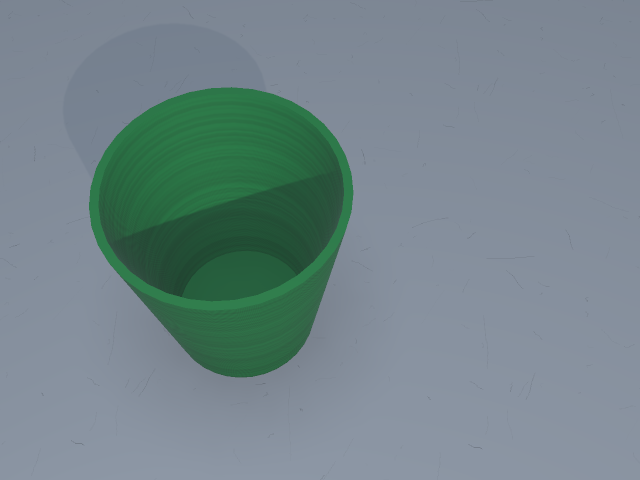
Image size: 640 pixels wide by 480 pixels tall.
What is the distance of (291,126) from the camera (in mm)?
283

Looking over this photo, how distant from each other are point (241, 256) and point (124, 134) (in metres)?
0.096

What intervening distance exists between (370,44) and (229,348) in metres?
0.200

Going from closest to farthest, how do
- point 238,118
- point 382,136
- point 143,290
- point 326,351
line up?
1. point 143,290
2. point 238,118
3. point 326,351
4. point 382,136

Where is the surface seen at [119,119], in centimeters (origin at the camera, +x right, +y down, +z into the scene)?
(-9.7, -5.8, 39.2)

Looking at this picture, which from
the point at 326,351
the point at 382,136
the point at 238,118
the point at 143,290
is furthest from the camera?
the point at 382,136

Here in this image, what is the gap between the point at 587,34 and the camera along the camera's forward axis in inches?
16.56

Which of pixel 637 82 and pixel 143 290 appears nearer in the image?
pixel 143 290

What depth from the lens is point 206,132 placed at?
293 millimetres

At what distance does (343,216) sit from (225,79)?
0.174 metres

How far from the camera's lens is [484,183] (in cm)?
37.5

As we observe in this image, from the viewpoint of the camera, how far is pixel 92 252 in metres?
0.357

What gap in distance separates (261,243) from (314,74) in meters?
0.106

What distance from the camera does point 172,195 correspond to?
12.11 inches

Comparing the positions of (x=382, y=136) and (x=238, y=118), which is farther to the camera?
(x=382, y=136)

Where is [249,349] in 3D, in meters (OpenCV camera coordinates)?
(-0.025, 0.039, 0.288)

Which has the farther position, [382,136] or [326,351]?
[382,136]

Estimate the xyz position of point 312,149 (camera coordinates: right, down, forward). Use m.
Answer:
(-0.003, -0.032, 0.283)

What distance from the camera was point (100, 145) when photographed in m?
0.385

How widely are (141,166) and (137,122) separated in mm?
18

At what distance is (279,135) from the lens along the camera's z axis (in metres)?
0.290

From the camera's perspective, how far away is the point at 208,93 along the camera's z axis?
0.920ft

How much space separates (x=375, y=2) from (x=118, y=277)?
201 mm
